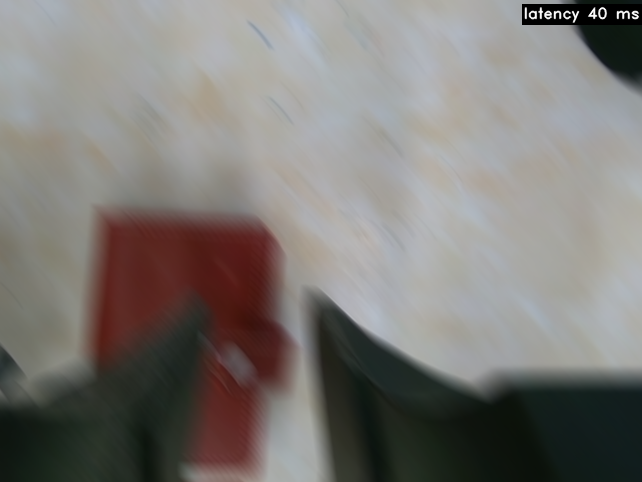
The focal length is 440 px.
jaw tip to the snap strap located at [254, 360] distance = 0.035m
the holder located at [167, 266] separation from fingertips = 0.049m
